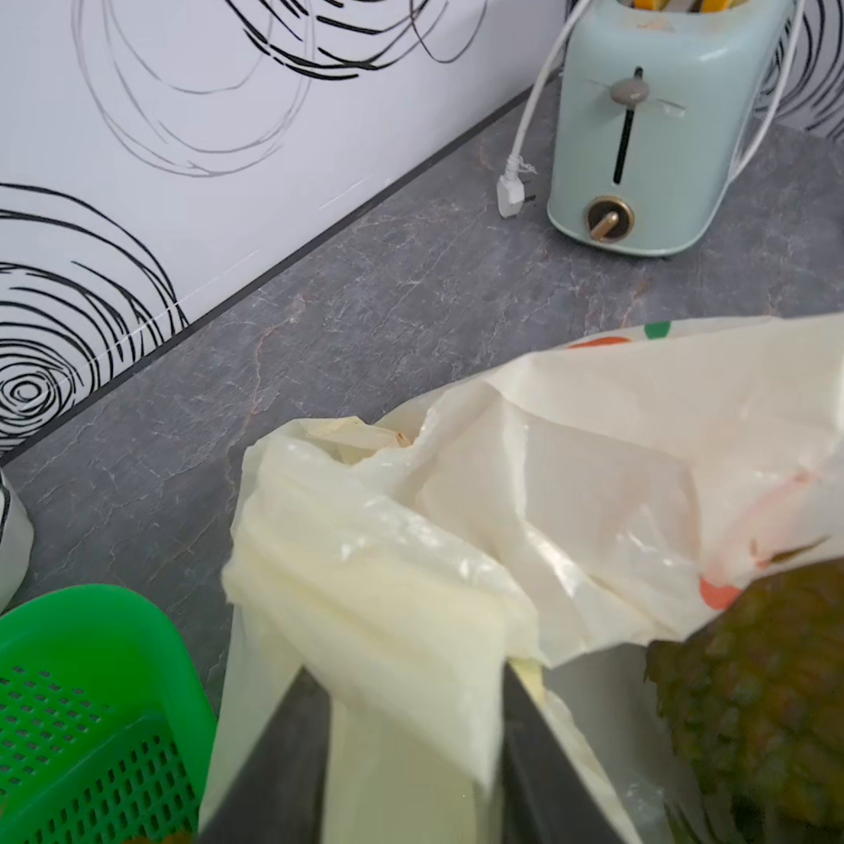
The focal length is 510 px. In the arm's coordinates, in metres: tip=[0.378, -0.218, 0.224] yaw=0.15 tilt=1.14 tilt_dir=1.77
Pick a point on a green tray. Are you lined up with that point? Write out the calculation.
Green tray: at (58, 721)
Where the gripper would land, going straight down: (446, 775)
Offset right in the image ≈ -0.203 m
Offset up in the image ≈ 0.022 m
Image right, in the arm's axes = (cos(yaw), sin(yaw)) = (cos(0.15), sin(0.15)) = (0.989, 0.149)
Image up, in the arm's axes = (-sin(yaw), cos(yaw)) = (-0.149, 0.989)
Move = offset right · image right + offset up · image up = -0.203 · (0.989, 0.149) + 0.022 · (-0.149, 0.989) = (-0.204, -0.008) m
New position = tip + move = (0.378, -0.218) + (-0.204, -0.008) = (0.174, -0.226) m
Distance to move = √((-0.204)² + (-0.008)²) = 0.204 m
Lined up (within 0.02 m)? 0.204 ≥ 0.02, so no
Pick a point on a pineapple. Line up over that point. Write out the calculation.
Pineapple: at (785, 696)
Where the gripper would land, going straight down: (446, 775)
Offset right in the image ≈ 0.129 m
Offset up in the image ≈ 0.014 m
Image right, in the arm's axes = (cos(yaw), sin(yaw)) = (cos(0.15), sin(0.15)) = (0.989, 0.149)
Image up, in the arm's axes = (-sin(yaw), cos(yaw)) = (-0.149, 0.989)
Move = offset right · image right + offset up · image up = 0.129 · (0.989, 0.149) + 0.014 · (-0.149, 0.989) = (0.125, 0.033) m
New position = tip + move = (0.378, -0.218) + (0.125, 0.033) = (0.503, -0.185) m
Distance to move = √(0.125² + 0.033²) = 0.129 m
Lined up before moving (within 0.02 m)? 0.129 ≥ 0.02, so no
